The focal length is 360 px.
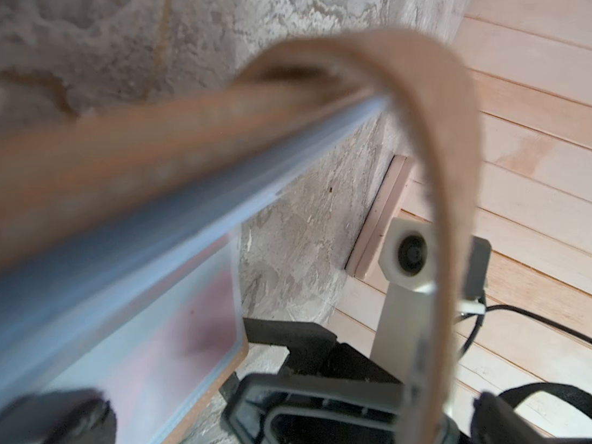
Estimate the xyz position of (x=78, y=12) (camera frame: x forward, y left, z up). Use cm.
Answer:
(6.2, 3.8, 3.5)

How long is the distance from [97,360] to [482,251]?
0.539ft

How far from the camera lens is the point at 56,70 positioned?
0.063 metres

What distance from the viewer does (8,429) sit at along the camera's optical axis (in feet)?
0.247

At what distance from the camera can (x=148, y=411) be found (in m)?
0.118

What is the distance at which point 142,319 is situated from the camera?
10.0 centimetres

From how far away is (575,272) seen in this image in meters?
0.561

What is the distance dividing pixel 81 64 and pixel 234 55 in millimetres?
50

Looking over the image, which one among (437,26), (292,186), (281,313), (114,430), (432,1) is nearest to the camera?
(114,430)

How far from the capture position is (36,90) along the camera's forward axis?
6.1 cm

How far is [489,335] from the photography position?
0.600 m

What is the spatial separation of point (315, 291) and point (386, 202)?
0.165 metres

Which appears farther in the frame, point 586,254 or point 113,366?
point 586,254

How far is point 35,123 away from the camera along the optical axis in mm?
63

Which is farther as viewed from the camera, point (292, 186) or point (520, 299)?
point (520, 299)

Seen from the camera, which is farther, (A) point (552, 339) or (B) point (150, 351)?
(A) point (552, 339)

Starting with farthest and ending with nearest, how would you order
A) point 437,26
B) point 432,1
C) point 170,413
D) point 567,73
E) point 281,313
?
point 567,73, point 437,26, point 432,1, point 281,313, point 170,413

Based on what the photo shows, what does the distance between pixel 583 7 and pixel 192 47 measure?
2.263 feet

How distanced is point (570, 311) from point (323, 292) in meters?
0.418

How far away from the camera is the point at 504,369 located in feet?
1.951

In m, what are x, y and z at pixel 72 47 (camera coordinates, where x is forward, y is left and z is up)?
(0.063, 0.040, 0.029)

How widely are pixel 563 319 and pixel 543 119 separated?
290 mm

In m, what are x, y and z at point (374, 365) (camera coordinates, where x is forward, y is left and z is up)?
(0.183, -0.038, -0.066)
